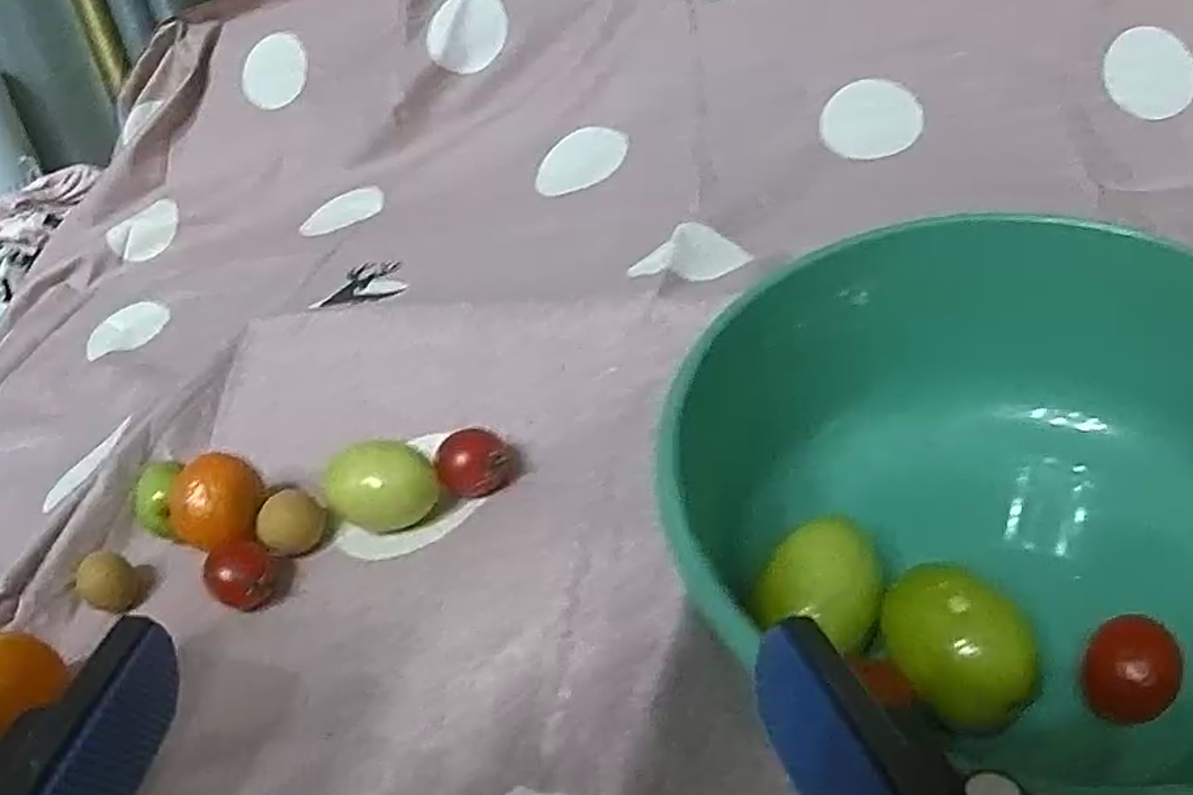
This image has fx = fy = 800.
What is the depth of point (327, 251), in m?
0.566
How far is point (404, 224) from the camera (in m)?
0.568
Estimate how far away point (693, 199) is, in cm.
46.0
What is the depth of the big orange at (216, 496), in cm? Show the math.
True span ≈ 4.1 cm
Endpoints: (199, 548), (231, 453)
Apparent span = sqrt((231 - 199)^2 + (548 - 453)^2) = 100 px
Depth = focal length * true span / apparent span = 800 * 4.1 / 100 = 32.8 cm
